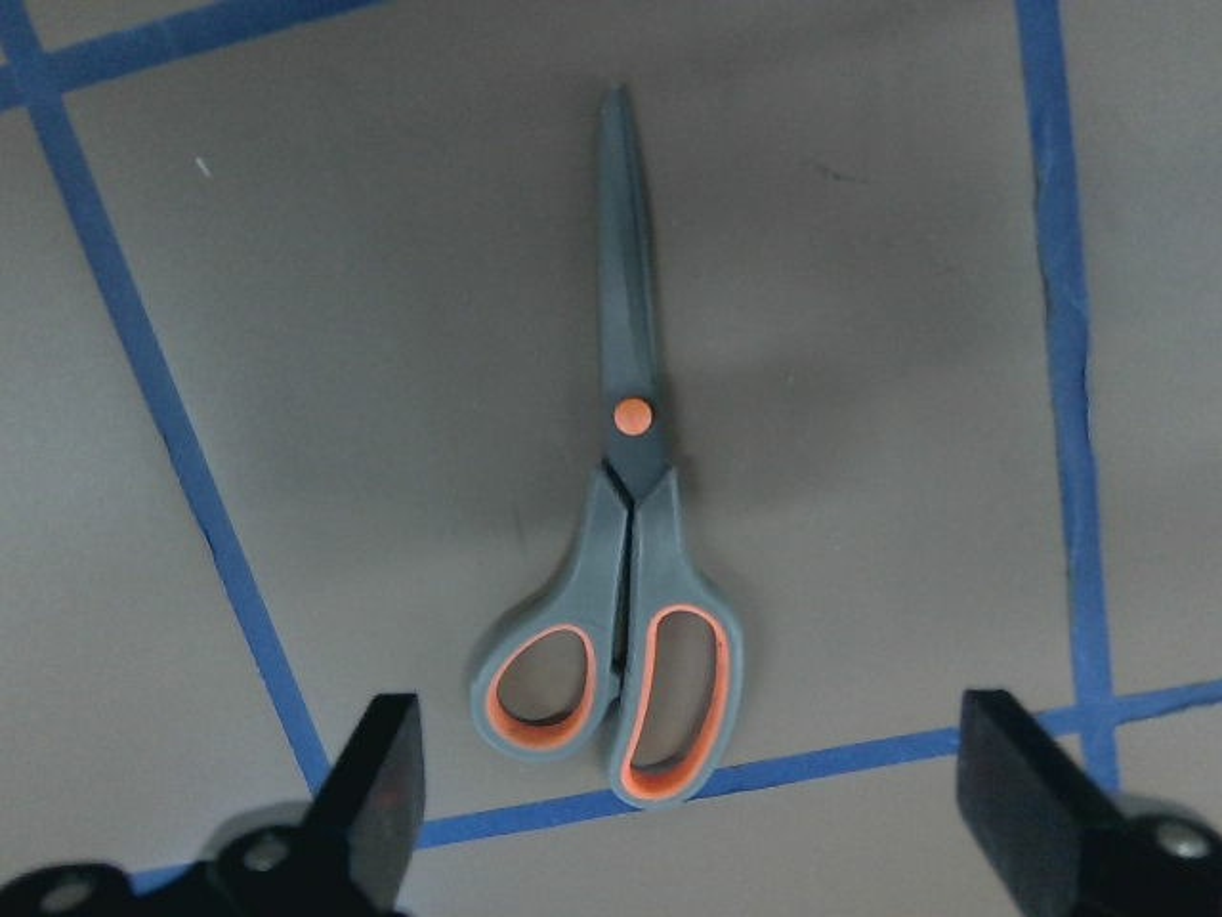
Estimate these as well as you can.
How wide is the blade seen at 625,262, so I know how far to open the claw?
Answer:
Approximately 1.3 cm.
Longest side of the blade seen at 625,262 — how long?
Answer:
Approximately 10.6 cm.
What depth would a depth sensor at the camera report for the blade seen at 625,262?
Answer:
Approximately 23.2 cm.
